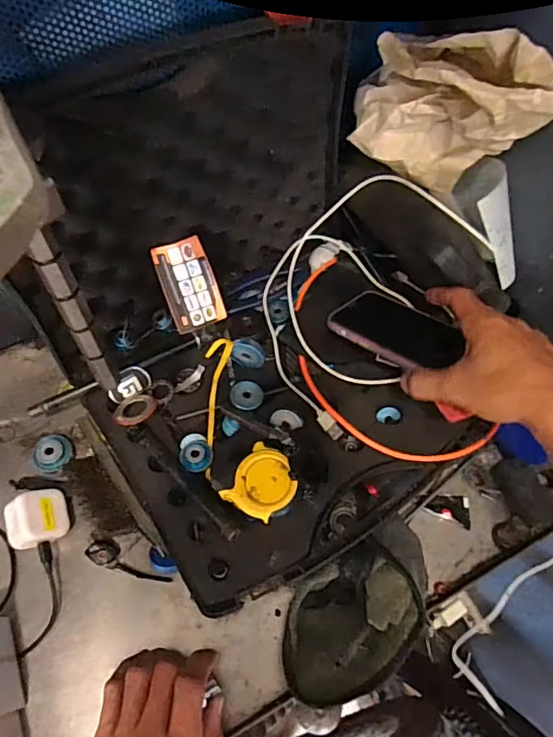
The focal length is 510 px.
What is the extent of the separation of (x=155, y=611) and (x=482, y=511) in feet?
1.072

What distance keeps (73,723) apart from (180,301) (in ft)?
1.227

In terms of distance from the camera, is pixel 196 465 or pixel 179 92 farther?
pixel 196 465

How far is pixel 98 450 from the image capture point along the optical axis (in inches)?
20.19

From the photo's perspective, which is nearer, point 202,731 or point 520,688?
point 202,731

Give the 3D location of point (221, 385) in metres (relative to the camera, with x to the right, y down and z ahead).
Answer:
(-0.054, 0.017, 0.500)

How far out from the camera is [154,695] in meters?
0.377

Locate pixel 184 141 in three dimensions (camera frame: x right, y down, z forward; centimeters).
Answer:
(-7.5, -18.6, 41.9)

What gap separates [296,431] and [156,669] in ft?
0.720

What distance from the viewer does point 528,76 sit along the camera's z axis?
0.388 m

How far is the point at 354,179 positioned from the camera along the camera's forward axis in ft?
1.708

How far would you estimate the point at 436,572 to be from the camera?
18.84 inches

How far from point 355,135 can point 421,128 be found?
0.060 metres

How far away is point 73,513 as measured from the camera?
0.484 metres

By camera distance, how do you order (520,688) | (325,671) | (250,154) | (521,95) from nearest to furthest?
(521,95)
(325,671)
(250,154)
(520,688)

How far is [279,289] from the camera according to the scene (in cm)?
53.7

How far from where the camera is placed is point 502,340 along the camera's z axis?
14.94 inches

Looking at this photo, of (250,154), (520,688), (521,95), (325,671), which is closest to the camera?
(521,95)

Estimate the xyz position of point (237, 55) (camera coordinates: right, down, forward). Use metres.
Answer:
(-0.029, -0.229, 0.374)

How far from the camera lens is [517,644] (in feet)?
3.036

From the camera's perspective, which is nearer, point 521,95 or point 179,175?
point 521,95

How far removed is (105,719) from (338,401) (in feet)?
1.056

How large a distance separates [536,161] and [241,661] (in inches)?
19.58
